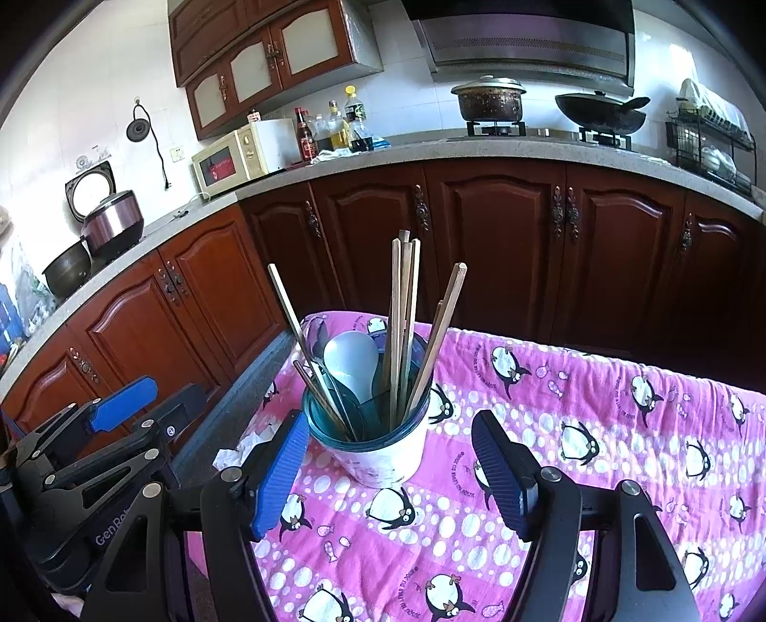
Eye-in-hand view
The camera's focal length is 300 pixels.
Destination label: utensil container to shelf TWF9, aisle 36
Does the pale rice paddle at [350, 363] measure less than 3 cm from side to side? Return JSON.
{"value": false}
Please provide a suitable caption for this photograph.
A gripper is positioned before a container of kitchen utensils on a patterned cloth.
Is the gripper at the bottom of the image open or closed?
It is open.
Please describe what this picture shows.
The picture shows a kitchen with dark reddish-brown cabinets, cookware on the counter and stove, and, in the foreground, a container of utensils on a pink penguin-print cloth behind black gripper fingers with blue pads.
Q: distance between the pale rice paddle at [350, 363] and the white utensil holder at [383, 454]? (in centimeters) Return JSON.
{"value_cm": 10.3}
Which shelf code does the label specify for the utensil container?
The label specifies shelf TWF9.
